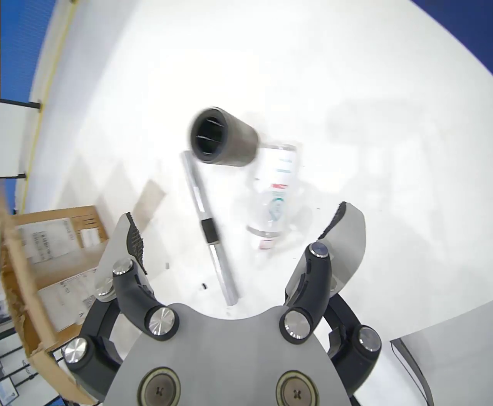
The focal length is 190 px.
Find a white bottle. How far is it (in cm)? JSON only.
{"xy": [274, 173], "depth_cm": 18.0}
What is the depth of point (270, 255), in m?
0.229
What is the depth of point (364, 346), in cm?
6.3
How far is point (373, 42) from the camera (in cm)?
15.3
